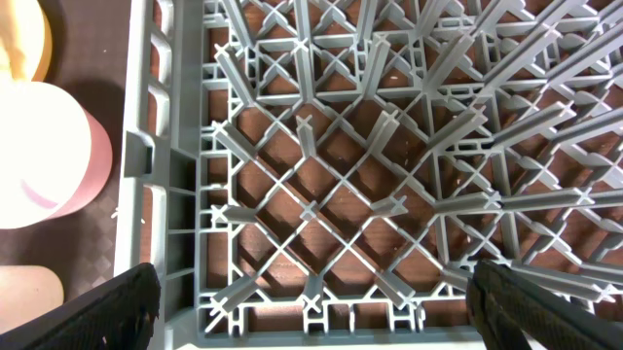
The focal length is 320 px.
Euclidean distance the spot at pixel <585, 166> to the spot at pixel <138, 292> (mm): 339
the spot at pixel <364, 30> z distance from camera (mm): 274
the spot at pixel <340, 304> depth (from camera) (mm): 261
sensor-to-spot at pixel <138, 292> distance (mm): 84
